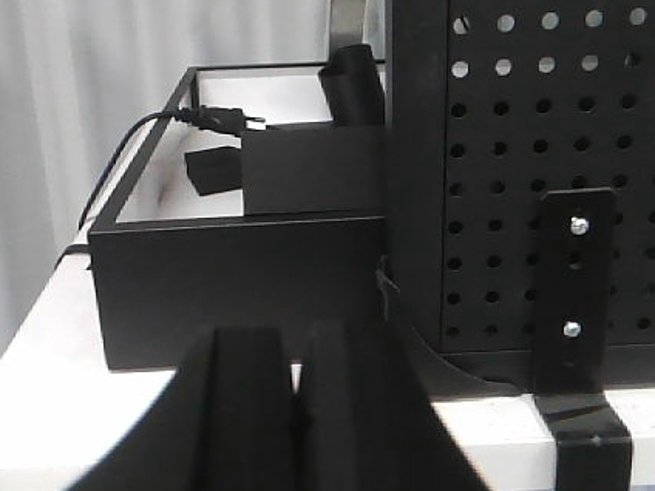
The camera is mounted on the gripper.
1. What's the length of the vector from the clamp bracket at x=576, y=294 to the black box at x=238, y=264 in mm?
About 145 mm, straight-line.
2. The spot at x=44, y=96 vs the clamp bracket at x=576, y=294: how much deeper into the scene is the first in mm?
It's 695 mm farther away.
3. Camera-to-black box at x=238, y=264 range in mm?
About 346 mm from the camera.
